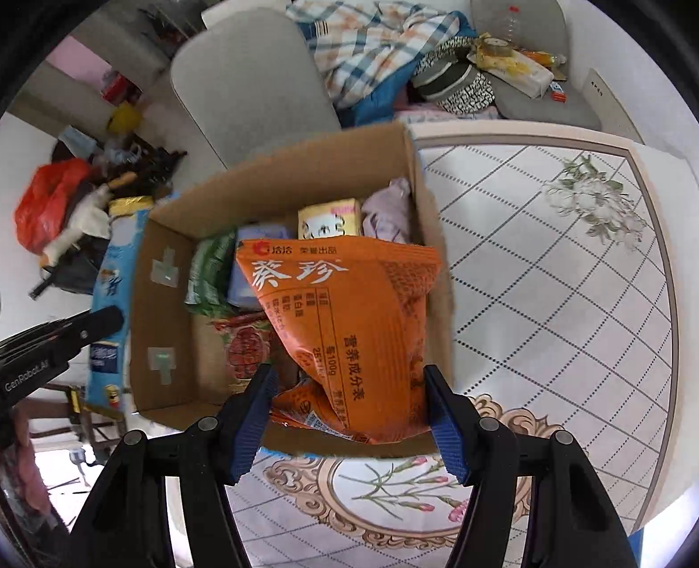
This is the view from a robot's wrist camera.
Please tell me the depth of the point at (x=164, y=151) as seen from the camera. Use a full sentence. The distance between the lens and the point at (x=164, y=151) is 132.7 cm.
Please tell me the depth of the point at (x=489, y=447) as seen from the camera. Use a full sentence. The distance between the lens and the point at (x=489, y=447) is 6.0 cm.
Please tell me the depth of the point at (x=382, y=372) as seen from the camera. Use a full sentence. The distance between the lens and the point at (x=382, y=372) is 8.1 cm.
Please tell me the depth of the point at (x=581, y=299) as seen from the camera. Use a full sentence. The distance between the lens and the point at (x=581, y=299) is 22.2 cm.
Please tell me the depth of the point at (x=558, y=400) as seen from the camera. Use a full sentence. The distance between the lens and the point at (x=558, y=400) is 20.9 cm.
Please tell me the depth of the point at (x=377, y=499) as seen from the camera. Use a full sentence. The distance between the lens and the point at (x=377, y=499) is 23.6 cm.
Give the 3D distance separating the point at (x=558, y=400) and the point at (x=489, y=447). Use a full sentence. The segment joining the point at (x=558, y=400) and the point at (x=489, y=447) has a length of 24.8 cm.
